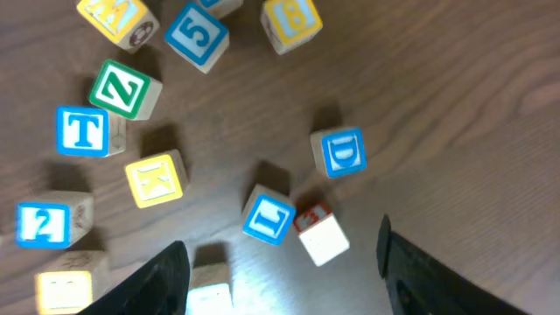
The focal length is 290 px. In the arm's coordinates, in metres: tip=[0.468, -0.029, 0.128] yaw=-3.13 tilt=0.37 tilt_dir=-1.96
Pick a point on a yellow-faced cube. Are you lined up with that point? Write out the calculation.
Yellow-faced cube: pixel (156, 174)
Spot straight below the gripper: (253, 186)
Offset right in the image ~ -0.066 m
Offset up in the image ~ 0.014 m
Image right, in the arm's axes = (cos(yaw), sin(yaw)) = (cos(-3.13), sin(-3.13)) = (-1.000, -0.012)
Image up, in the arm's axes = (-sin(yaw), cos(yaw)) = (0.012, -1.000)
Move = offset right * image right + offset up * image up = -0.066 * (-1.000, -0.012) + 0.014 * (0.012, -1.000) = (0.066, -0.013) m
New position = tip + move = (0.468, -0.029) + (0.066, -0.013) = (0.534, -0.042) m
Length of the move = sqrt(0.066**2 + (-0.013)**2) = 0.067 m
Lined up (within 0.02 m)? 0.067 >= 0.02, so no
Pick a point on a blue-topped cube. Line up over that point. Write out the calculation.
Blue-topped cube: pixel (339, 148)
Spot straight below the gripper: (253, 186)
Offset right in the image ~ 0.059 m
Offset up in the image ~ 0.031 m
Image right, in the arm's axes = (cos(yaw), sin(yaw)) = (cos(-3.13), sin(-3.13)) = (-1.000, -0.012)
Image up, in the arm's axes = (-sin(yaw), cos(yaw)) = (0.012, -1.000)
Move = offset right * image right + offset up * image up = 0.059 * (-1.000, -0.012) + 0.031 * (0.012, -1.000) = (-0.059, -0.032) m
New position = tip + move = (0.468, -0.029) + (-0.059, -0.032) = (0.409, -0.061) m
Length of the move = sqrt((-0.059)**2 + (-0.032)**2) = 0.067 m
Lined up to begin with (within 0.02 m)? 0.067 >= 0.02, so no
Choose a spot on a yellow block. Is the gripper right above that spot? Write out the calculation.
Yellow block: pixel (63, 287)
Spot straight below the gripper: (253, 186)
Offset right in the image ~ -0.129 m
Offset up in the image ~ -0.063 m
Image right, in the arm's axes = (cos(yaw), sin(yaw)) = (cos(-3.13), sin(-3.13)) = (-1.000, -0.012)
Image up, in the arm's axes = (-sin(yaw), cos(yaw)) = (0.012, -1.000)
Move = offset right * image right + offset up * image up = -0.129 * (-1.000, -0.012) + (-0.063) * (0.012, -1.000) = (0.128, 0.065) m
New position = tip + move = (0.468, -0.029) + (0.128, 0.065) = (0.596, 0.036) m
Length of the move = sqrt(0.128**2 + 0.065**2) = 0.144 m
Lined up (within 0.02 m)? 0.144 >= 0.02, so no
